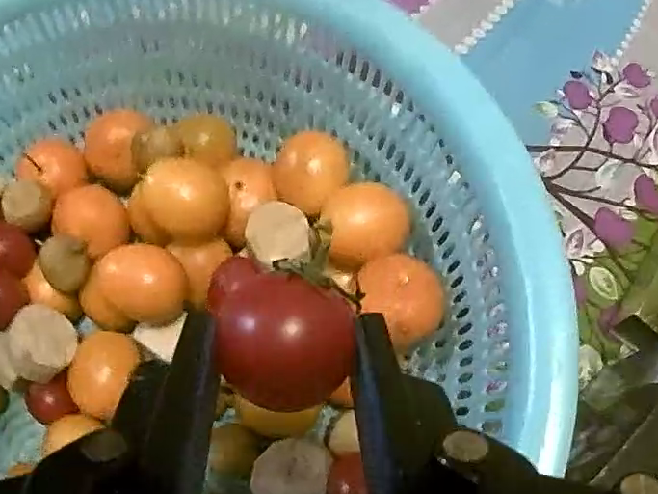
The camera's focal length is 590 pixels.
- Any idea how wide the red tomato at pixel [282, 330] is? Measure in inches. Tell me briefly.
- The red tomato at pixel [282, 330] is roughly 1.0 inches across.
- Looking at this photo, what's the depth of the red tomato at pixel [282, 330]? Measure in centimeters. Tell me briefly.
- The red tomato at pixel [282, 330] has a depth from the camera of 10.7 centimeters.
